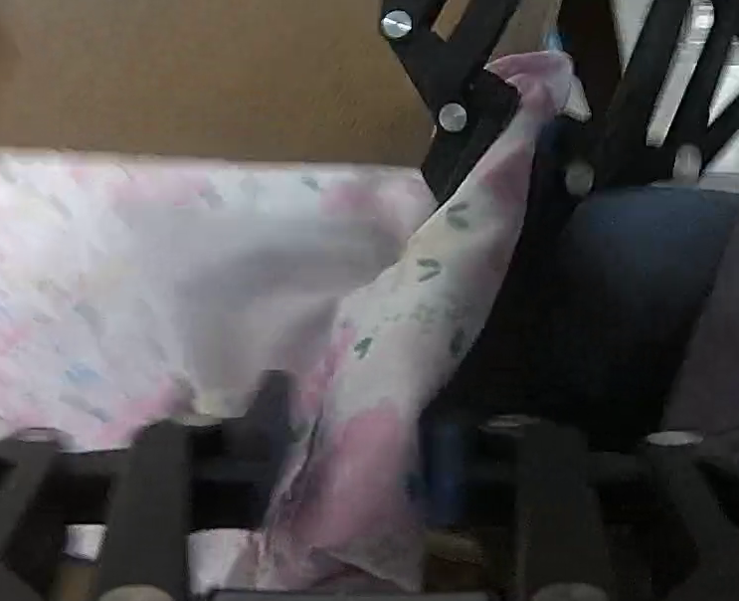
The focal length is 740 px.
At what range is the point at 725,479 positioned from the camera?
0.277 feet

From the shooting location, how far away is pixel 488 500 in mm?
99

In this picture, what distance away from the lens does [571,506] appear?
0.080 m

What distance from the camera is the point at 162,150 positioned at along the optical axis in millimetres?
307

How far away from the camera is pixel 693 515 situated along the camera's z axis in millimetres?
75

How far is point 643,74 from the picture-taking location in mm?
157

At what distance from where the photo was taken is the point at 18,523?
0.240 ft

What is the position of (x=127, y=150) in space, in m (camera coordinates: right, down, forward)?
(-0.108, -0.065, 0.315)

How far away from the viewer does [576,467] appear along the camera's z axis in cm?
9.0

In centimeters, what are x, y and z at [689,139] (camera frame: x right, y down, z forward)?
(8.0, -3.8, 17.0)

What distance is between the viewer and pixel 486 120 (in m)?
0.187
